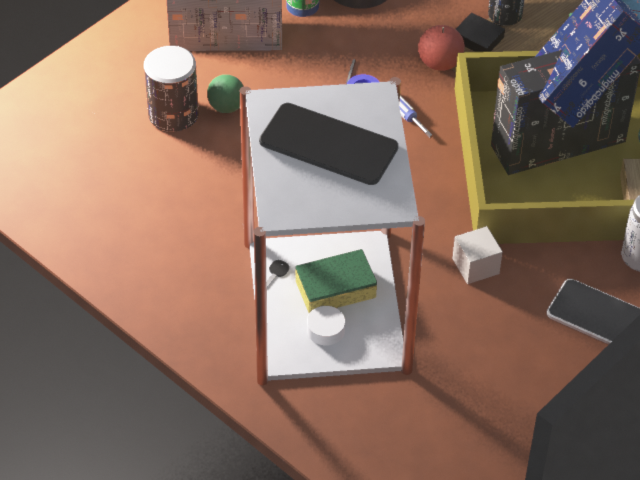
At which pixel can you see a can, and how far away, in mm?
(171, 88), 2682 mm

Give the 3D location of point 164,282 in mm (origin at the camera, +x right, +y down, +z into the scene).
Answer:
(-212, 58, 2582)

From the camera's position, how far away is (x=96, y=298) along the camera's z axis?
256.3 centimetres

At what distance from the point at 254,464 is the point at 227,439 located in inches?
2.90

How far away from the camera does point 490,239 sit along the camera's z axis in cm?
257.4

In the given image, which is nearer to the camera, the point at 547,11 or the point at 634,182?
the point at 634,182

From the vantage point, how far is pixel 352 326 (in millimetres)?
2525

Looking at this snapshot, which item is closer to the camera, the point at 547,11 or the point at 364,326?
the point at 364,326

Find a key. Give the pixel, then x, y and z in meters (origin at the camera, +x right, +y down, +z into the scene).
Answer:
(277, 270), at (-0.058, 0.042, 2.581)

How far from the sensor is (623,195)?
2681 mm

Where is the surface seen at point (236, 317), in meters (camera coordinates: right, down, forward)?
(-0.112, 0.104, 2.545)

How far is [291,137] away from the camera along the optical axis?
232.8 cm

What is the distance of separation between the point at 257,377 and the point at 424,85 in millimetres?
592

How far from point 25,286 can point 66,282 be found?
1.135 m

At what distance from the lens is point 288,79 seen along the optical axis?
2.828m

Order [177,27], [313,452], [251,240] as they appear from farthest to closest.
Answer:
1. [177,27]
2. [251,240]
3. [313,452]

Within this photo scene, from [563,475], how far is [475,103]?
919 mm

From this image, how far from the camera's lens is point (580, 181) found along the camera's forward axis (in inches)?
106.42

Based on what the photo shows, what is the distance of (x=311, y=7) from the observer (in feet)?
9.525
